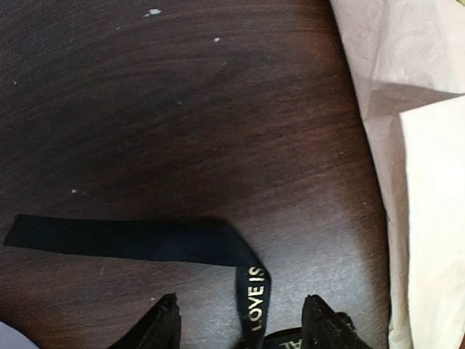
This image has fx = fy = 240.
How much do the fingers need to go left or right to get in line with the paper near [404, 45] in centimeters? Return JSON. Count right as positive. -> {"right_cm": 10.5}
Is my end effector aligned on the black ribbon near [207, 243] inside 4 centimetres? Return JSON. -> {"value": true}
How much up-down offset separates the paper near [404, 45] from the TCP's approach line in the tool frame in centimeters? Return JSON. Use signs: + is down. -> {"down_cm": -11.9}
